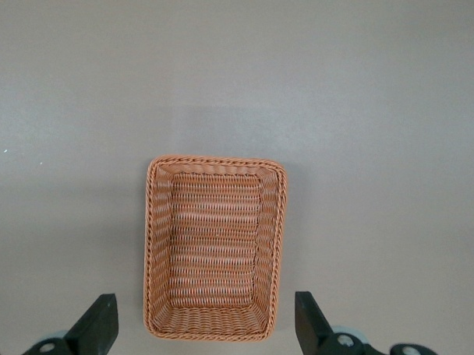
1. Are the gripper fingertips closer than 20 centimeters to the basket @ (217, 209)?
no
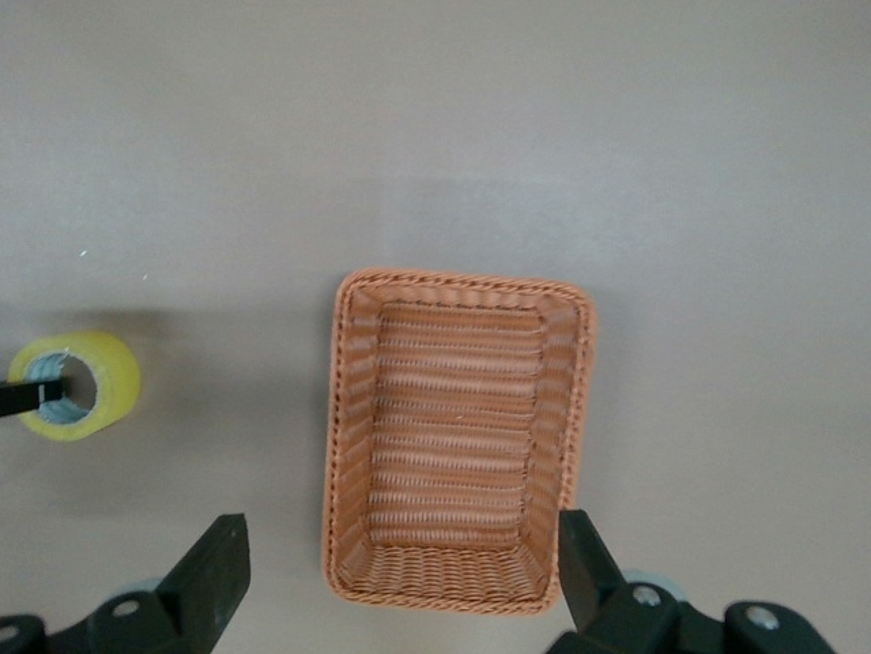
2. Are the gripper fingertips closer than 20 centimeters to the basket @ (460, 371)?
no
